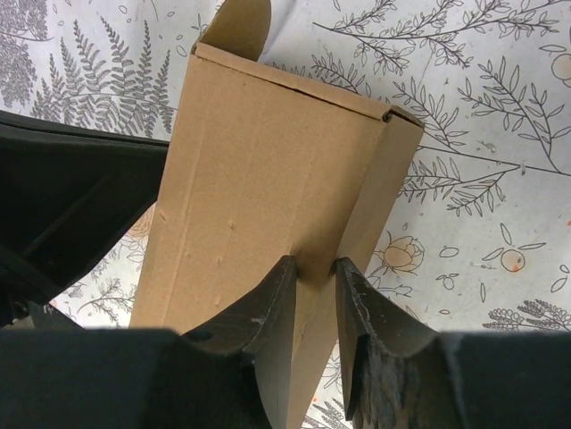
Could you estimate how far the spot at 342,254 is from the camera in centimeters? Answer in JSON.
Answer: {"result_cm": 14.7}
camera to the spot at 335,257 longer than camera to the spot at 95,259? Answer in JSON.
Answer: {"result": false}
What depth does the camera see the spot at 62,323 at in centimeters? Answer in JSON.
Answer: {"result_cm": 33.4}
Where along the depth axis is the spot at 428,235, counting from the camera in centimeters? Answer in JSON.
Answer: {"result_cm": 16.9}
